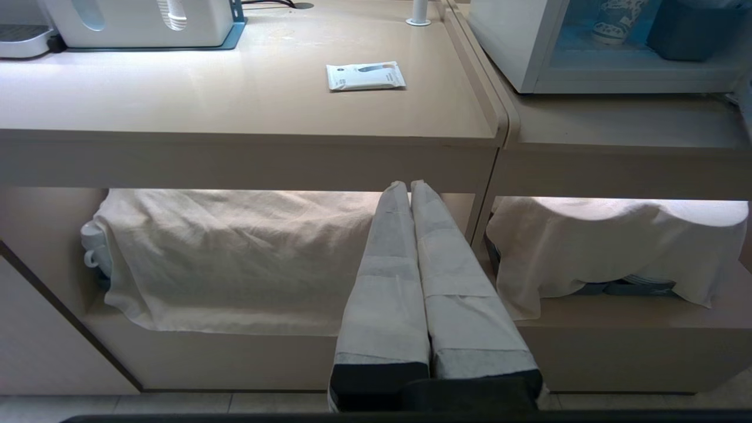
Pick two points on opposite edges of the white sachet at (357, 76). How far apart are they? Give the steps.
True size: about 12.2 cm
Endpoints: (328, 78), (401, 74)
Size in the image = sqrt((401 - 328)^2 + (78 - 74)^2) = 73 px
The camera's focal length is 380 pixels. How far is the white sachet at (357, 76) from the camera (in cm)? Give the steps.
Depth = focal length * true size / size in the image = 380 * 12.2 / 73 = 63.5 cm
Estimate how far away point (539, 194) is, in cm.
60.4
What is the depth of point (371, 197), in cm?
83.6
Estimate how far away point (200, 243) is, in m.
0.846
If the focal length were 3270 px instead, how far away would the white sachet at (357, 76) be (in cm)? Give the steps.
Depth = focal length * true size / size in the image = 3270 * 12.2 / 73 = 546.5 cm
